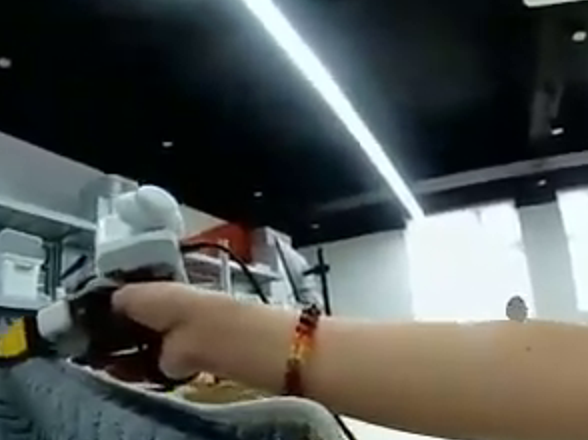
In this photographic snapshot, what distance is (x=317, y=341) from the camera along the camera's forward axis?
24.3 cm

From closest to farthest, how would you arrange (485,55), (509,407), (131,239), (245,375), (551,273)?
(509,407) → (245,375) → (131,239) → (485,55) → (551,273)

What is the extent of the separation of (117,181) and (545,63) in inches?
130.37

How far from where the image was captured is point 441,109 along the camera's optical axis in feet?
10.960

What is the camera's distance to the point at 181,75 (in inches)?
109.62

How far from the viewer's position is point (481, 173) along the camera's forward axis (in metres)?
4.585

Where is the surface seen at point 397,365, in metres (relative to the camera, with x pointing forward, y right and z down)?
(0.225, 0.058, 0.082)

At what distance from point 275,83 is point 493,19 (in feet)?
5.211

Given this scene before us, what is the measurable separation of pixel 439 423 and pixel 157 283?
214 millimetres

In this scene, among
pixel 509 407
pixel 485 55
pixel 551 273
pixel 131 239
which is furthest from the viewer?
pixel 551 273

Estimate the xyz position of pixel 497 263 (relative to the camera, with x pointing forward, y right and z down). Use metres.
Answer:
(5.461, 2.859, 0.561)

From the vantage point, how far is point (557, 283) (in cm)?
503.3

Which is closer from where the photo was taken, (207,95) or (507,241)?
(207,95)

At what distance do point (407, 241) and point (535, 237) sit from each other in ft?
6.264

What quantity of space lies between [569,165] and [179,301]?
5.332m

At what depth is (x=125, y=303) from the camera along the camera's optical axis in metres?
0.292

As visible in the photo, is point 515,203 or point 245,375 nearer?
point 245,375

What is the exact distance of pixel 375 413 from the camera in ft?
0.745

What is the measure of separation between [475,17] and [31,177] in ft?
10.776

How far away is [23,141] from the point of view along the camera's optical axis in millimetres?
2770

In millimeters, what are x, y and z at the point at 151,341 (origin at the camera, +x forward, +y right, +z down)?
(300, -111, 89)

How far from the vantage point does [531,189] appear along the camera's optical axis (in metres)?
5.132

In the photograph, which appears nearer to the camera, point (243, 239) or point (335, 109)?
point (335, 109)
